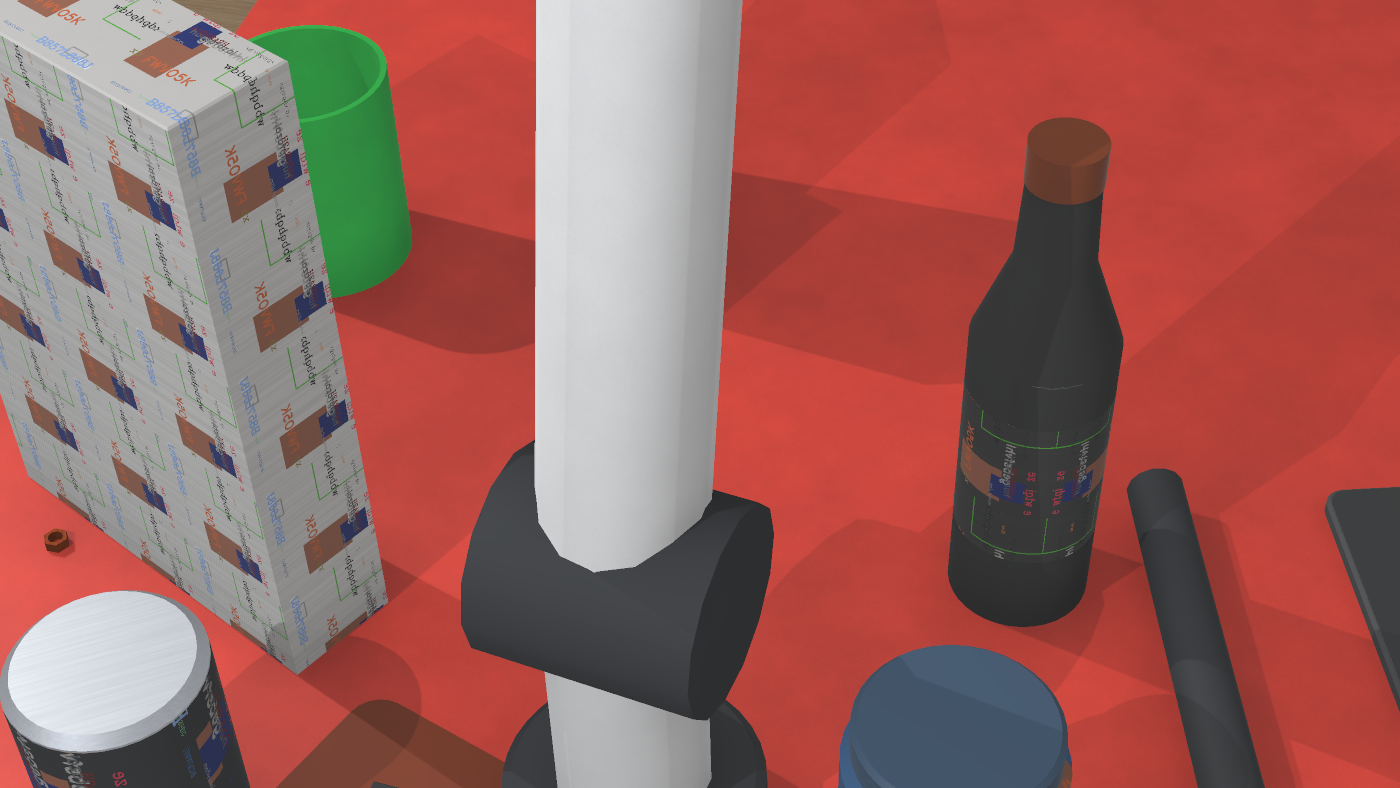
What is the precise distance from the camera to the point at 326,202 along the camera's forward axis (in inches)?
39.93

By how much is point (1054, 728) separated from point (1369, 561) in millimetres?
264

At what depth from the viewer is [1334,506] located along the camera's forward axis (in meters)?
0.92

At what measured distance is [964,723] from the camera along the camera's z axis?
700 mm

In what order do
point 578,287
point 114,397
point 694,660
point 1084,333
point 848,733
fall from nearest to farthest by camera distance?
point 578,287
point 694,660
point 848,733
point 1084,333
point 114,397

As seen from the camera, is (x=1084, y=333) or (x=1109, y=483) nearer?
(x=1084, y=333)

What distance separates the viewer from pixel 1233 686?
0.83 metres

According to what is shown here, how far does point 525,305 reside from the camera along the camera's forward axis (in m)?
1.05

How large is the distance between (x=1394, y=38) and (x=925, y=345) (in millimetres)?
392

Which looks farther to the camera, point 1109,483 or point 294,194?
point 1109,483

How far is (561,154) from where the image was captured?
60.4 cm

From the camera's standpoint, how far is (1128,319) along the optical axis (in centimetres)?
102.8

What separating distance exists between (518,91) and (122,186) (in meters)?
0.48

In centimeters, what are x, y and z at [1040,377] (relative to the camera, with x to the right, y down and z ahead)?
(12.9, -0.6, 78.9)

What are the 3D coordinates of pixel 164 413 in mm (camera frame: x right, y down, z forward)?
(-210, 8, 814)

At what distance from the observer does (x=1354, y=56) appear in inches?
46.94

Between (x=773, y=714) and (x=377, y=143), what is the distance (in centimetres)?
35.5
